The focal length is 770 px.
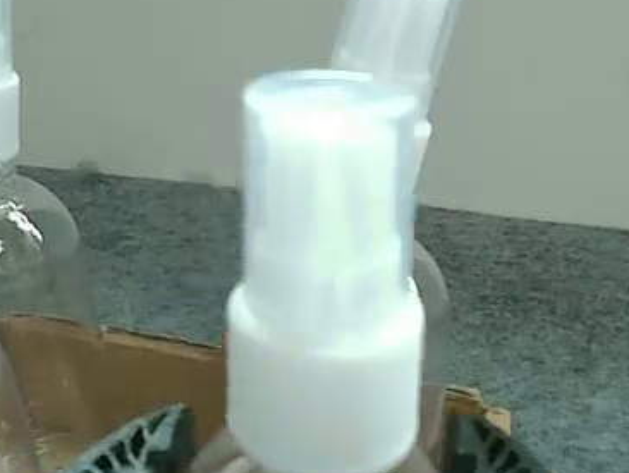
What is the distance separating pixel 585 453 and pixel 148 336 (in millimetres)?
133

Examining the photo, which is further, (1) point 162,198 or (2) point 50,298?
(1) point 162,198

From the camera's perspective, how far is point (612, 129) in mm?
328

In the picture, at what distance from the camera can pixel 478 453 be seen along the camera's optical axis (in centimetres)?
10.6

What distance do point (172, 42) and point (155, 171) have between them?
6.9 cm

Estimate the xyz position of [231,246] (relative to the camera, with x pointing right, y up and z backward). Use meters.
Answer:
(-0.037, -0.005, -0.339)

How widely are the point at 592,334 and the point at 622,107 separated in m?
0.100

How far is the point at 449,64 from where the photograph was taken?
333mm

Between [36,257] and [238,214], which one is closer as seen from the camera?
[36,257]

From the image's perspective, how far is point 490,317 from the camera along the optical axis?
0.954 ft

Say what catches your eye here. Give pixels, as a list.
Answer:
- held bottle (323,382)

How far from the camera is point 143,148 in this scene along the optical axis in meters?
0.393

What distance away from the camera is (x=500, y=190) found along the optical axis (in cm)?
35.4

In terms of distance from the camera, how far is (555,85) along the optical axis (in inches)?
12.82

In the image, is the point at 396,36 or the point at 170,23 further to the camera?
the point at 170,23

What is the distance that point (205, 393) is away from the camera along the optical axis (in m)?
0.214

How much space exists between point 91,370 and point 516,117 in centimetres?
21.1

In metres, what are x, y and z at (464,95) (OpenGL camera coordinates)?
(0.064, 0.060, -0.337)
